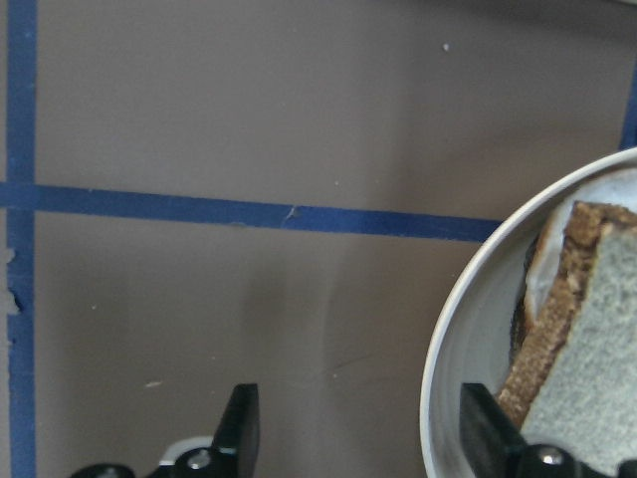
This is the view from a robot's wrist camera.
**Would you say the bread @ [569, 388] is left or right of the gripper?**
right

